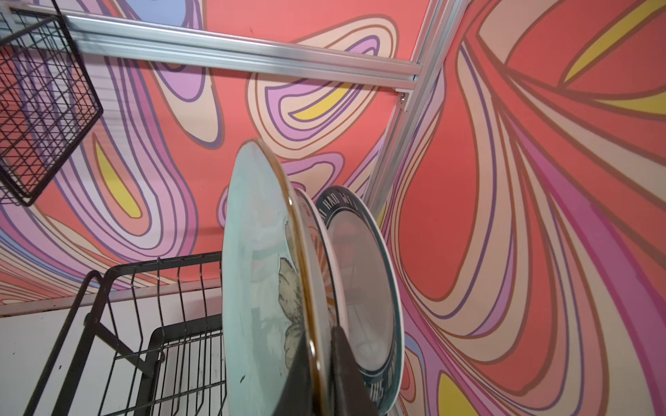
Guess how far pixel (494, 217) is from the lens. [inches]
About 10.6 in.
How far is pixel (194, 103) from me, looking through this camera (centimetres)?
About 33.4 cm.
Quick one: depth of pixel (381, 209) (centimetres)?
About 51.3 cm.
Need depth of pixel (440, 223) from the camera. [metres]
About 0.350 m.
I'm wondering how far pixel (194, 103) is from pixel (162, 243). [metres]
About 0.289 m.
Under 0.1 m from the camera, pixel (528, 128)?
No.
